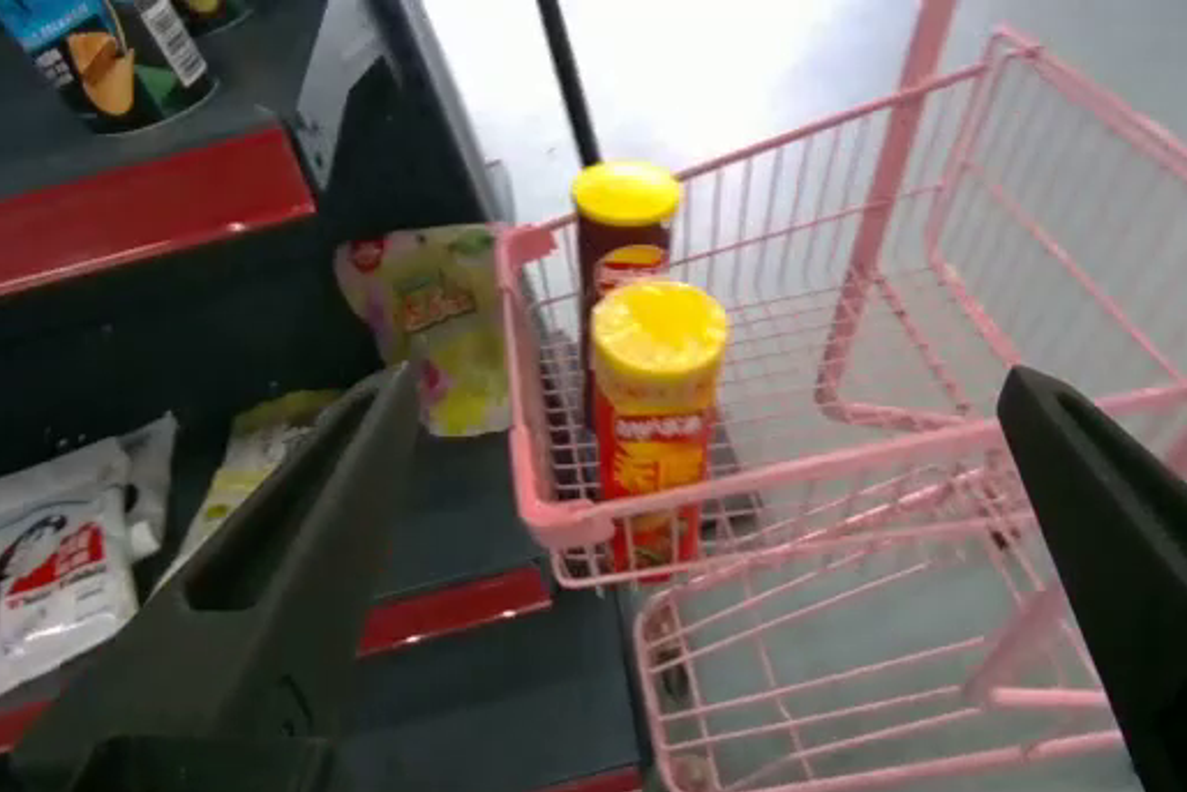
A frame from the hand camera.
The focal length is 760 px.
Side to side, the width of the yellow lid at [629, 192] is about 6.6 cm.
Comparing the yellow lid at [629, 192] and the can at [109, 47], the more distant object is the yellow lid.
The distance of the can at [109, 47] from the yellow lid at [629, 192] is about 26.7 cm.
